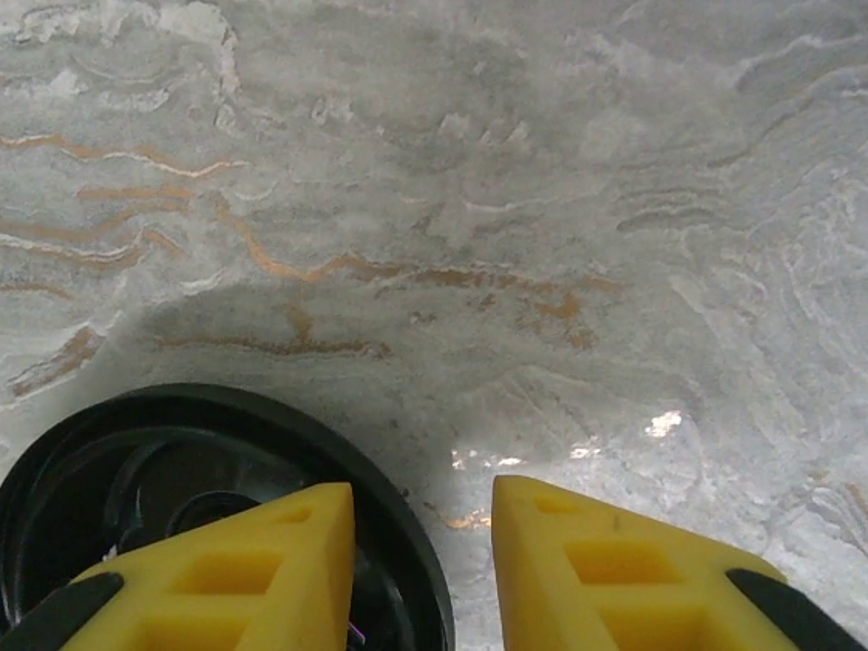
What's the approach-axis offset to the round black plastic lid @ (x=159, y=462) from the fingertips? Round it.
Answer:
1 inch
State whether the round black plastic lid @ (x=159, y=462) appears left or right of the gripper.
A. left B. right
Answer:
A.
